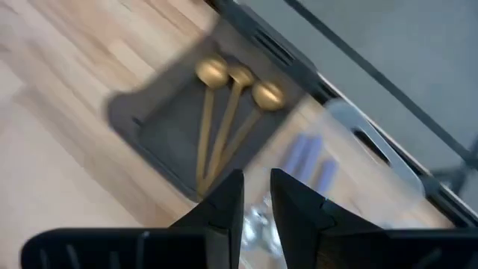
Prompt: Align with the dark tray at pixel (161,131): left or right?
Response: left

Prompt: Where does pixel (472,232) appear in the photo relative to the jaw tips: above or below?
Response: below

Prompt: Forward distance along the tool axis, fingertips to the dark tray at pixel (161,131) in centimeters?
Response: 18.4

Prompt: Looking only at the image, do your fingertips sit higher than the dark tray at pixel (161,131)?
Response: no

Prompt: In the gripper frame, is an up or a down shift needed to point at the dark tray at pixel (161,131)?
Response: down

